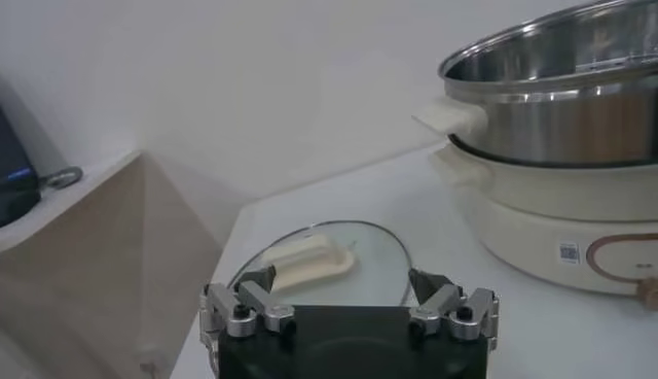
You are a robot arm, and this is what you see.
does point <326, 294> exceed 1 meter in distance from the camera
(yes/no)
no
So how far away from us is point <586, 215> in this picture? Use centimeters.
28.3 centimeters
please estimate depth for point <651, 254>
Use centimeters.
27.3 centimeters
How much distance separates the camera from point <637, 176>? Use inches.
9.7 inches
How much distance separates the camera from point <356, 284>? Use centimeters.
44.2 centimeters
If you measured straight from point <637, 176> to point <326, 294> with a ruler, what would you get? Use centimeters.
33.4 centimeters
